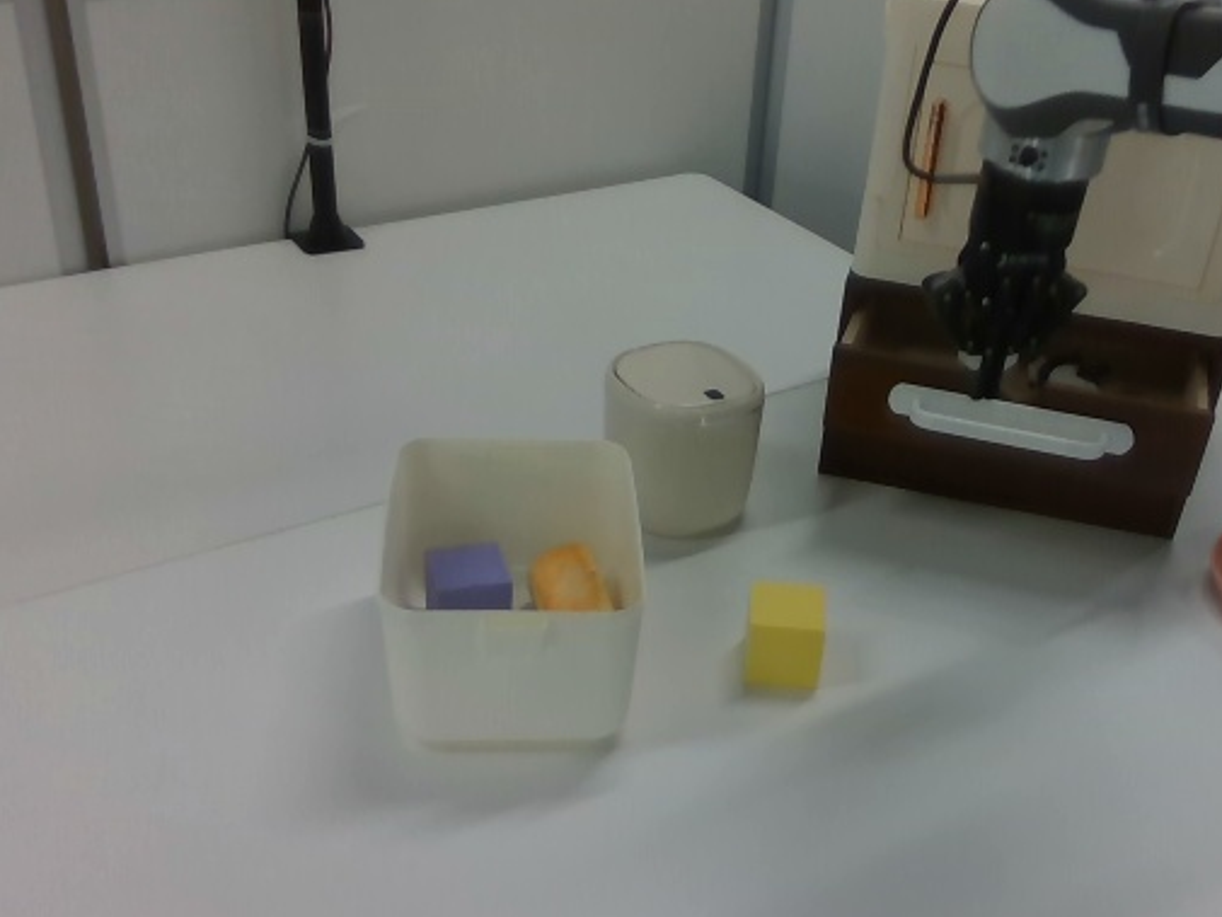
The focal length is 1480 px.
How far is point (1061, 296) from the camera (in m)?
1.081
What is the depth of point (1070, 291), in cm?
108.2
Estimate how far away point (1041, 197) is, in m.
0.997
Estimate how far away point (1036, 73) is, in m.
0.828
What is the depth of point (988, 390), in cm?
111.2
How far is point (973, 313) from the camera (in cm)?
108.1
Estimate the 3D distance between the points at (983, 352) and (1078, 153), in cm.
16.5
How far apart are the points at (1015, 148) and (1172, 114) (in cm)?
21.9
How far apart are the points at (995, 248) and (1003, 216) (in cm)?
2.9
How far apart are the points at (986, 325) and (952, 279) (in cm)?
4.5
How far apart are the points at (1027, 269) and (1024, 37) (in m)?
0.249
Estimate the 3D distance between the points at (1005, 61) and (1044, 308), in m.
0.283
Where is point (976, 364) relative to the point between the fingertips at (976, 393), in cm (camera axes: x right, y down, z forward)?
-0.4, -1.9, -2.5
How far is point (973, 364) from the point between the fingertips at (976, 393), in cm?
3.3
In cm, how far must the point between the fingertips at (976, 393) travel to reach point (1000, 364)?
3.3
